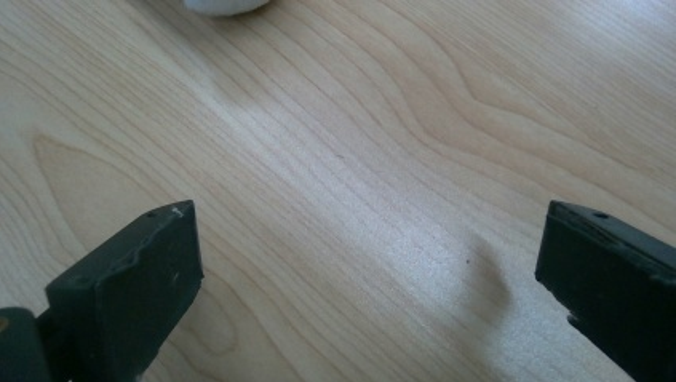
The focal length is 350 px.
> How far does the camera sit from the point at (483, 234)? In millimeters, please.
113 mm
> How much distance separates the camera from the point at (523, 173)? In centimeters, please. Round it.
12 cm
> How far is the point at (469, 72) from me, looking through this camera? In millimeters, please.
136 mm
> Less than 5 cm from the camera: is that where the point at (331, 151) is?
no
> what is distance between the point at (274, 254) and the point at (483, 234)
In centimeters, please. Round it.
7 cm
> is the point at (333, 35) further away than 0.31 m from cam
no
